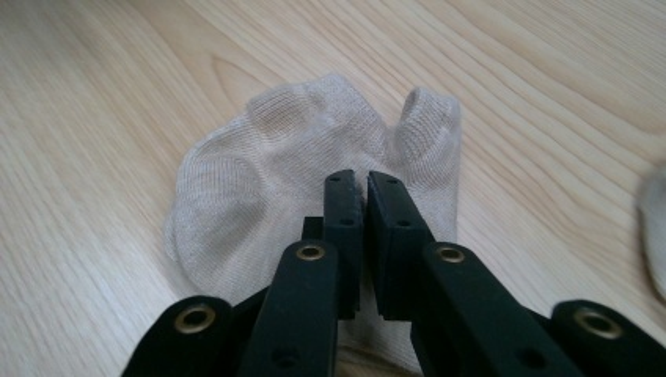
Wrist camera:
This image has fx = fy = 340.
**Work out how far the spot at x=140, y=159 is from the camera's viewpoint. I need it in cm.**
12.0 cm

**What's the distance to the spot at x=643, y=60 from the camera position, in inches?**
6.4 in

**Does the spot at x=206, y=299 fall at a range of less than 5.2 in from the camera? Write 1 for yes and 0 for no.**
1

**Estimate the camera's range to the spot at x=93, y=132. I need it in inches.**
4.8 in

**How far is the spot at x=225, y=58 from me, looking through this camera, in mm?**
144 mm

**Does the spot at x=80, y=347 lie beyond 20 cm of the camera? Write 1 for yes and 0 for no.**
0

